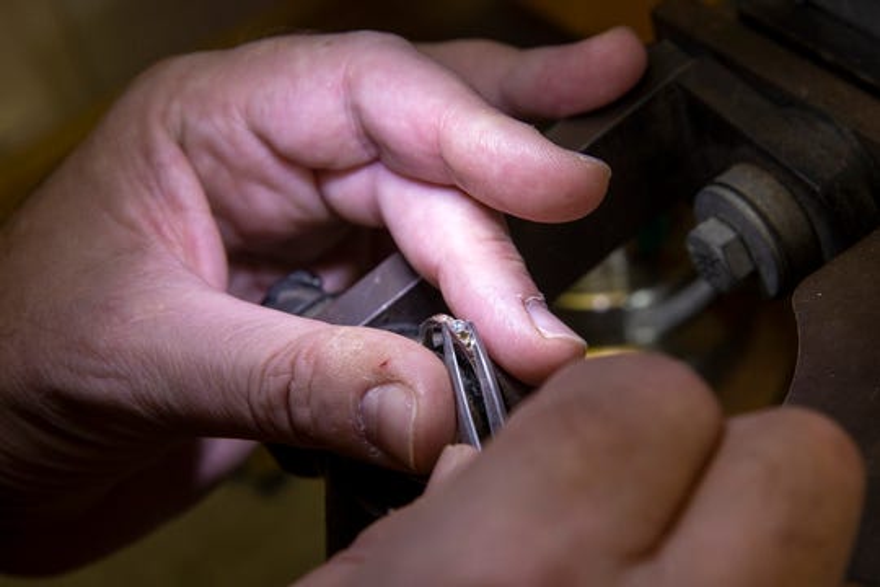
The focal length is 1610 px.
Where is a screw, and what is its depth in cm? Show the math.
Position in the image: (719, 255)
Edges: (699, 224), (737, 282)
Apparent span = sqrt((737 - 699)**2 + (282 - 224)**2) = 69 px
Physical span ~ 1.4 cm
Distance from the camera = focal length * physical span / apparent span = 1610 * 1.4 / 69 = 32.7 cm
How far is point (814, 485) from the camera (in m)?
0.223
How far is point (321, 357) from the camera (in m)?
0.295
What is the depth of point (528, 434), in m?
0.224
